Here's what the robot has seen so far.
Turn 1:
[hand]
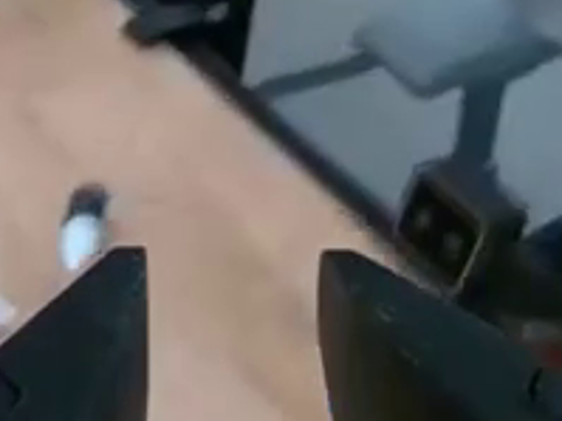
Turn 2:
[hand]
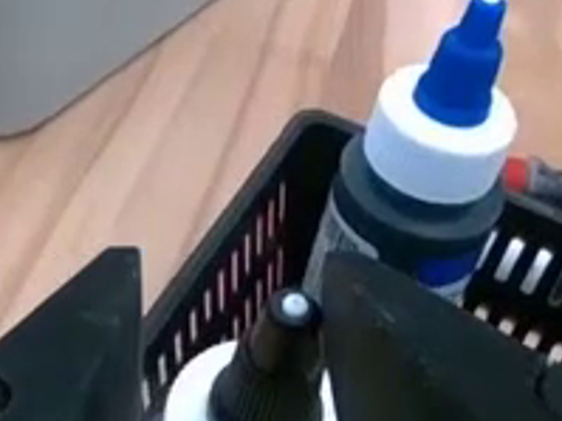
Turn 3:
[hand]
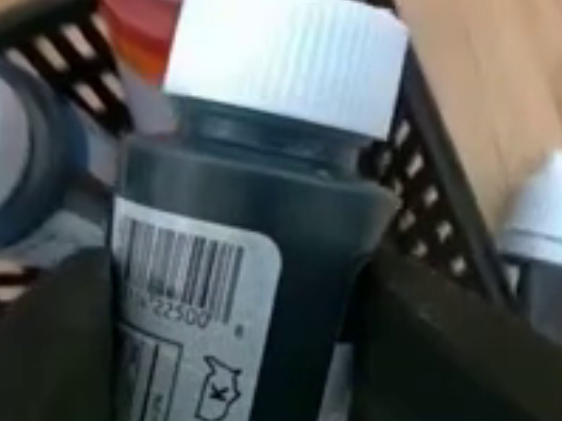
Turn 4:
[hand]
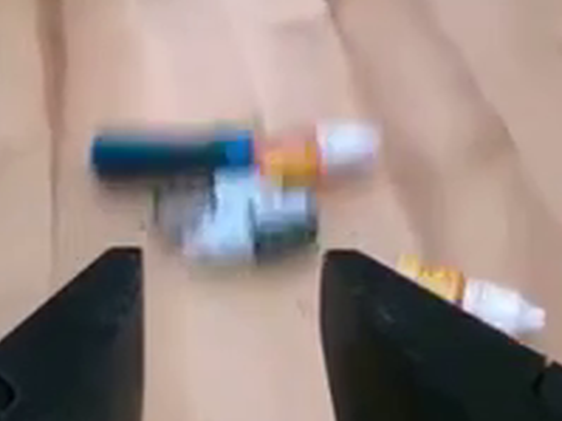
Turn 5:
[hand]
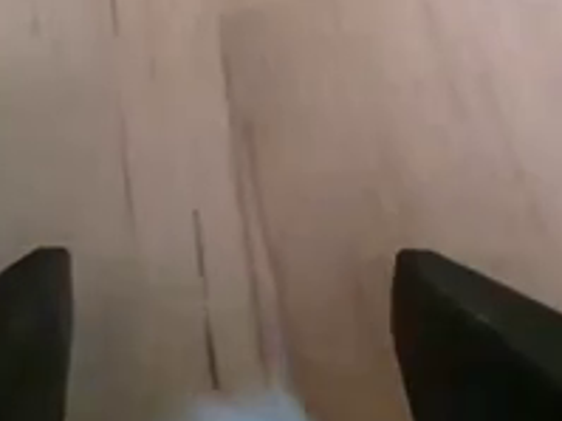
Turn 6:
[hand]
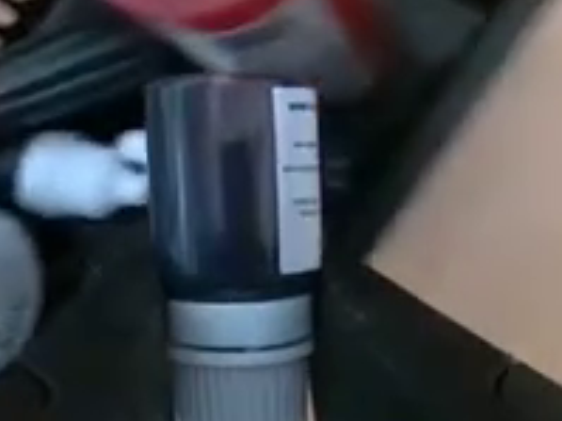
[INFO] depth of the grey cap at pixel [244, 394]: 9.7 centimeters.
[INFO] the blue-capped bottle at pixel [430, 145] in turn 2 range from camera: 17.6 centimeters.
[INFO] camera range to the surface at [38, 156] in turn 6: 17.9 centimeters.
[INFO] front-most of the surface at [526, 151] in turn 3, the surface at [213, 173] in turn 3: The surface at [213, 173] in turn 3.
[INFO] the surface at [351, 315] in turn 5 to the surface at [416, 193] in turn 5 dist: 1.7 centimeters.
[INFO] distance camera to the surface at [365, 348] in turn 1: 9.1 centimeters.
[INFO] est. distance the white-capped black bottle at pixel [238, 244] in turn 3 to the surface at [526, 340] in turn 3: 2.9 centimeters.
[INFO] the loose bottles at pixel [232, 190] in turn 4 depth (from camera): 34.7 centimeters.
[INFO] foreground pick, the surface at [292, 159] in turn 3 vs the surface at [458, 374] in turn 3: The surface at [458, 374] in turn 3.
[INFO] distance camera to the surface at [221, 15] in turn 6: 11.4 centimeters.
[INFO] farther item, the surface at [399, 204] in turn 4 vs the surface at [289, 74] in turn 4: The surface at [289, 74] in turn 4.
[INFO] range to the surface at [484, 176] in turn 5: 11.7 centimeters.
